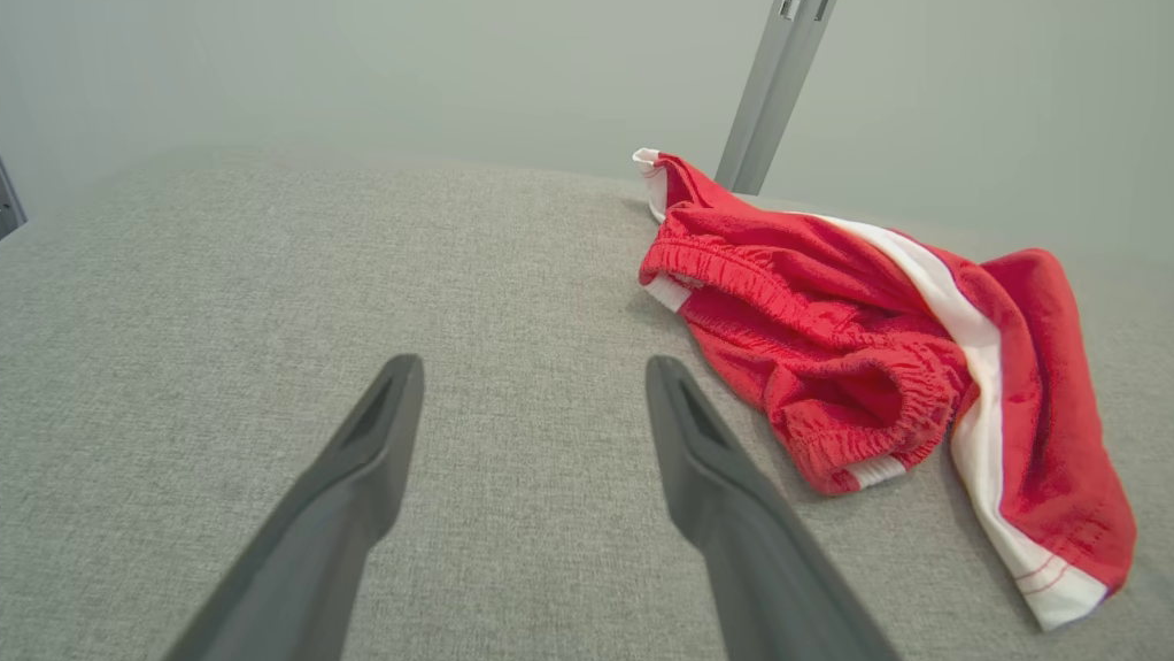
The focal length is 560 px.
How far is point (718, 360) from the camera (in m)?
0.247
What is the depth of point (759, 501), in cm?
7.3
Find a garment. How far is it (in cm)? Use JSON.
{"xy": [875, 363], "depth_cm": 19.0}
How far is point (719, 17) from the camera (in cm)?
64.0
